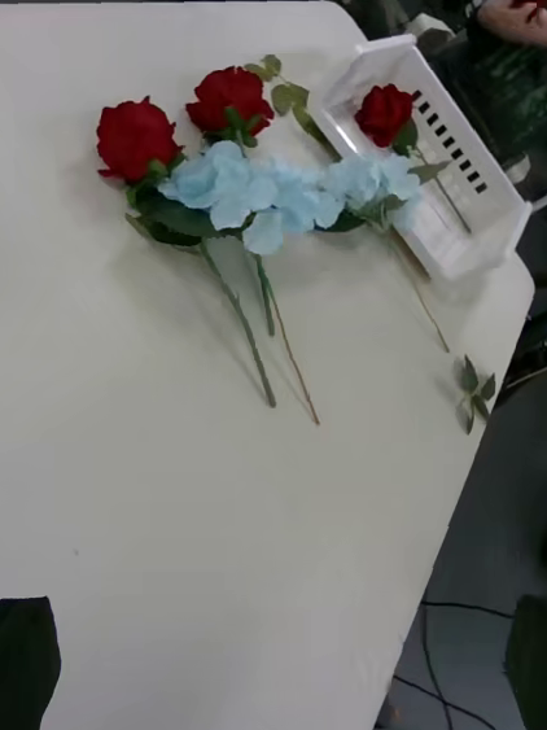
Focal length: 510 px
### Where along the depth axis is the surface at (86, 425), counting from the camera in mm? Leave out the unit.
386

### Where along the depth axis is the surface at (493, 187), counting from the camera in mm? Leave out the unit.
885

### Where along the depth axis is the surface at (208, 707), counting from the camera in mm? Leave out the unit.
363

### Where along the depth axis is the surface at (477, 685), counting from the camera in mm? Leave out the unit.
1571

### Where along the depth axis is the surface at (14, 340), counting from the camera in mm? Leave out the unit.
378

